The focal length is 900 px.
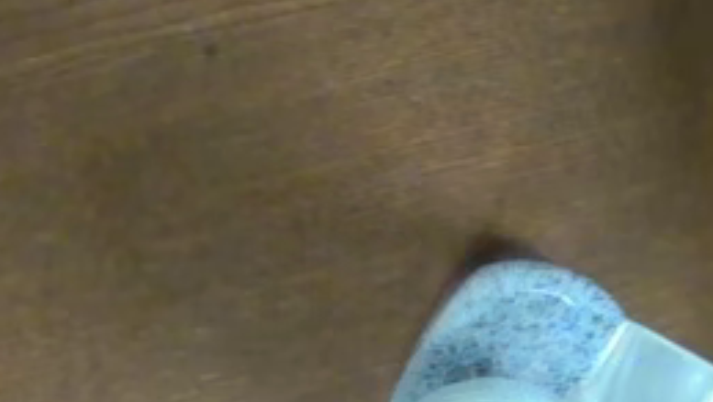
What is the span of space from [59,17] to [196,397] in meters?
0.121

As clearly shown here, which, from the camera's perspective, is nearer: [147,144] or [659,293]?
[659,293]

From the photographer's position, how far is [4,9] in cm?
28.3

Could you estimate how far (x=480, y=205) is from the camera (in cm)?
25.7

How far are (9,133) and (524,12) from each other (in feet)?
0.518

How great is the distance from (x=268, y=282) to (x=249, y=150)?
0.039m

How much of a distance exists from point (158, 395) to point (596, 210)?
141 millimetres

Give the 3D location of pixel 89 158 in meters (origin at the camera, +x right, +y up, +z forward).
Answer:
(-0.079, 0.012, 0.277)

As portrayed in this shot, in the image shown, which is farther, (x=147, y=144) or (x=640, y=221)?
(x=147, y=144)

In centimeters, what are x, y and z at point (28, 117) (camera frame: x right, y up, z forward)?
(-9.8, 2.5, 28.1)

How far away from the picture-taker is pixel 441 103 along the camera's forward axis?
0.855ft

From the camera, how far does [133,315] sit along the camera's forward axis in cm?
27.3

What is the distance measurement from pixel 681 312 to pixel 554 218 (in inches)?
1.77

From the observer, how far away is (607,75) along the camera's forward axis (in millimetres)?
254

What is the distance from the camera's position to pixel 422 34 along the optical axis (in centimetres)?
26.3

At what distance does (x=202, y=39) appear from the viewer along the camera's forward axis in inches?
10.76

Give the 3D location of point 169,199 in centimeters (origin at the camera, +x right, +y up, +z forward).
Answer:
(-5.5, 0.0, 27.3)

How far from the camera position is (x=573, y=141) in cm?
25.4

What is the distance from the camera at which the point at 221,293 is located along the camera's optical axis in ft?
0.881

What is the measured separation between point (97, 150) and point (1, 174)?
1.24 inches
